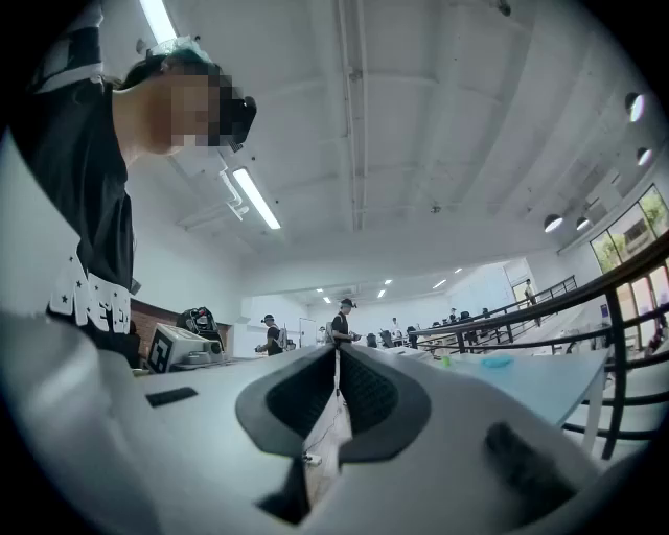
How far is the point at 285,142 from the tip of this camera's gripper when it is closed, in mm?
2607

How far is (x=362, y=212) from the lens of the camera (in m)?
3.14

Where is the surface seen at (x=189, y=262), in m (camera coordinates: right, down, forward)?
(-2.613, -0.109, 2.196)

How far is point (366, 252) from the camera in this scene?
11.474 ft

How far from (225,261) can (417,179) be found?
4.37 meters

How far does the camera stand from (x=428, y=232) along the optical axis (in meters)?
3.53

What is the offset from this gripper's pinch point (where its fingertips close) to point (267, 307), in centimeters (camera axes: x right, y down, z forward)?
(-204.5, 108.0, 421.5)

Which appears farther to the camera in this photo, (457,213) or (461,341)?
(457,213)

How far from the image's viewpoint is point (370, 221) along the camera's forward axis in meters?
3.71

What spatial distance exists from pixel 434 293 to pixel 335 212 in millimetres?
4716

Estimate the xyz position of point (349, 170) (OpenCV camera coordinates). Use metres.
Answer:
(0.188, -1.516, 2.209)

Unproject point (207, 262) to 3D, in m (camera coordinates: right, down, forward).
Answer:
(-2.554, -0.121, 2.597)

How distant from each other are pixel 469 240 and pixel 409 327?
333.8 cm

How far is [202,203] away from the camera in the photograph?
2.17 meters

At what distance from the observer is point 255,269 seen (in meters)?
3.62

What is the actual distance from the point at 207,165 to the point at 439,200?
4398mm

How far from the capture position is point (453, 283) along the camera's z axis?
5.24 meters

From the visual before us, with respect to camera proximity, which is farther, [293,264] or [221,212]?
[293,264]

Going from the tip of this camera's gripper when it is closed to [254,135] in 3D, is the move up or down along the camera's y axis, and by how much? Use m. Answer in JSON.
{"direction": "up", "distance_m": 1.862}

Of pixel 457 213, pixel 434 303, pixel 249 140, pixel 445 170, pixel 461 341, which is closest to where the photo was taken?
pixel 461 341

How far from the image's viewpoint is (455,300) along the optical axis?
16.549 ft

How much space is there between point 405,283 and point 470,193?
328.5 centimetres

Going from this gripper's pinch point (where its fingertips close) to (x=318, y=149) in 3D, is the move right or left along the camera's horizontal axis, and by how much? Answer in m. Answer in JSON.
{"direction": "left", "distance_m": 0.276}

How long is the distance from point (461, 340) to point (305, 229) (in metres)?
3.48

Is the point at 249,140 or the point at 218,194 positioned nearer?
the point at 249,140

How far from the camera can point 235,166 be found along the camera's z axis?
5.898ft

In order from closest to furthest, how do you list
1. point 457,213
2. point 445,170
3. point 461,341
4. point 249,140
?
point 461,341
point 249,140
point 445,170
point 457,213
